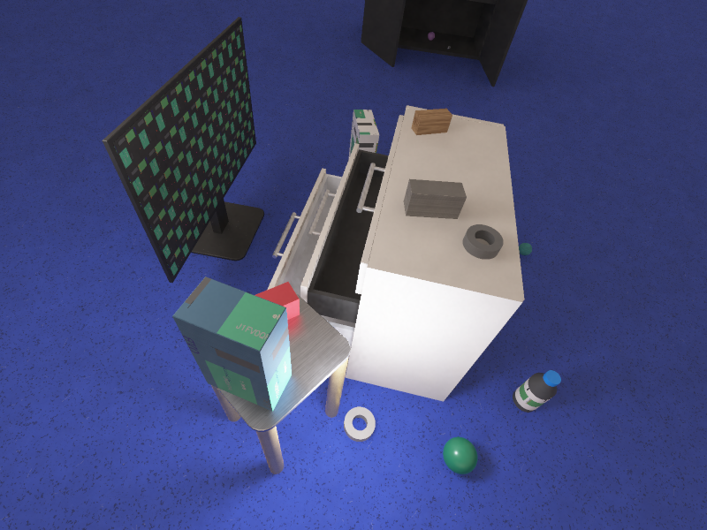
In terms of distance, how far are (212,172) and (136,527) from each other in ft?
2.449

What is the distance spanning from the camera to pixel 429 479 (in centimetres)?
73.9

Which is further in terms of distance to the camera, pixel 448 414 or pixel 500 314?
pixel 448 414

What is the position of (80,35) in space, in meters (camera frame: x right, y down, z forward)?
(-1.357, -1.141, 1.849)

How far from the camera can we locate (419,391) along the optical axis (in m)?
0.830

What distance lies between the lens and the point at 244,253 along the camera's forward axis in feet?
3.444

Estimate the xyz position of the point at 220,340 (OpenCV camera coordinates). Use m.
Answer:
(-0.139, 0.079, 0.389)

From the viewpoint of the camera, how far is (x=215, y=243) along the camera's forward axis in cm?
106.2

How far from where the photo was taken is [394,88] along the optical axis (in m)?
1.810

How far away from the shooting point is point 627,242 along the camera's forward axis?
4.106ft

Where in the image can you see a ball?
[459, 455]

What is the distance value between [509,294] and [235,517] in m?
0.616

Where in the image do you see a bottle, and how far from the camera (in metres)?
[536,390], 0.779 metres

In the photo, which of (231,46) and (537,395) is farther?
(231,46)

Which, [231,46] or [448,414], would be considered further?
[231,46]

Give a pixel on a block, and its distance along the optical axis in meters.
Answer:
(431, 121), 0.779 meters

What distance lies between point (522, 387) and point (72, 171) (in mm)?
1467

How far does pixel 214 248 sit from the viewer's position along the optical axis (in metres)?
1.049

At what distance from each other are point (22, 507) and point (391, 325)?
719mm

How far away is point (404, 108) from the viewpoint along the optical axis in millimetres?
1695
